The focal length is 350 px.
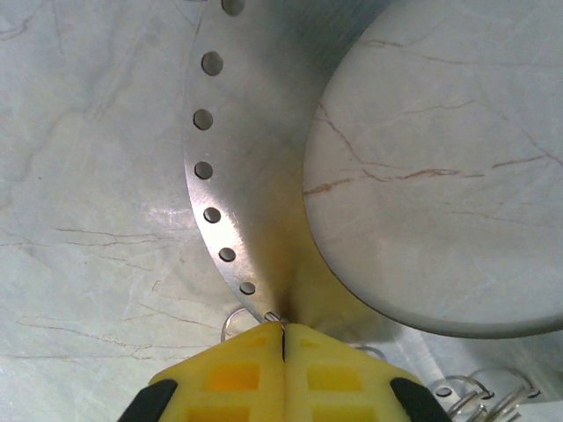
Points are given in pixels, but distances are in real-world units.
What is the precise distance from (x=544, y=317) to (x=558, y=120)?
5.2 centimetres

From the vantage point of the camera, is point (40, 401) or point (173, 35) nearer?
point (173, 35)

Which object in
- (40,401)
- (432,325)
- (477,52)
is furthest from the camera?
(40,401)

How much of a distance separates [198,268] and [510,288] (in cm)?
8.1

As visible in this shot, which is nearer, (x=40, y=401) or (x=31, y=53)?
(x=31, y=53)

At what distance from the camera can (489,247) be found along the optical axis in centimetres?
8.1

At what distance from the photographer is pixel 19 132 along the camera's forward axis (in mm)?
85

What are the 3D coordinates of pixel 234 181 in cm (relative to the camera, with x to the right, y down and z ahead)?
(-1.0, -0.7, 8.3)

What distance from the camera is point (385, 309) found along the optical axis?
3.69 inches

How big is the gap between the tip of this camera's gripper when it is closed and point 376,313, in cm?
2.7

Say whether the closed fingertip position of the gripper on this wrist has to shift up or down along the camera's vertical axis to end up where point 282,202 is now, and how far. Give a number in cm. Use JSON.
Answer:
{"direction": "up", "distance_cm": 3.7}

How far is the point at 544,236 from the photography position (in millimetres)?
78

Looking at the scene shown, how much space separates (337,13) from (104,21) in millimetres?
47

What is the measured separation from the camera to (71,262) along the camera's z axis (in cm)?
10.3

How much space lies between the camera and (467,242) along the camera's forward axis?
0.267 feet

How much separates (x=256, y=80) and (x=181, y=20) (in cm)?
1.9

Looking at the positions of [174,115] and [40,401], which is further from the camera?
[40,401]

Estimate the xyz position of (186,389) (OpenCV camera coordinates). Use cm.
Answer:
(-1.6, 3.2, 6.1)

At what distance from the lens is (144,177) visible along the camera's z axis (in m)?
0.09

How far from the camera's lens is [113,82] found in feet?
0.25

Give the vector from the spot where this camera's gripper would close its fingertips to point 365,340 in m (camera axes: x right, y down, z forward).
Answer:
(0.024, 0.002, 0.007)

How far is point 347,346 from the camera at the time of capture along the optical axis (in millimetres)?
76

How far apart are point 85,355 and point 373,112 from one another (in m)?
0.12

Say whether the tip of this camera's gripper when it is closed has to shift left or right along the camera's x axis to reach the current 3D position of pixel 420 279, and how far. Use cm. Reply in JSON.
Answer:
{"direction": "right", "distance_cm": 3.5}

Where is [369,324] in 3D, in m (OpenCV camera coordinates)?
(0.026, 0.032, 0.097)

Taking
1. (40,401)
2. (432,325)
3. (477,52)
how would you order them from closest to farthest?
(477,52), (432,325), (40,401)
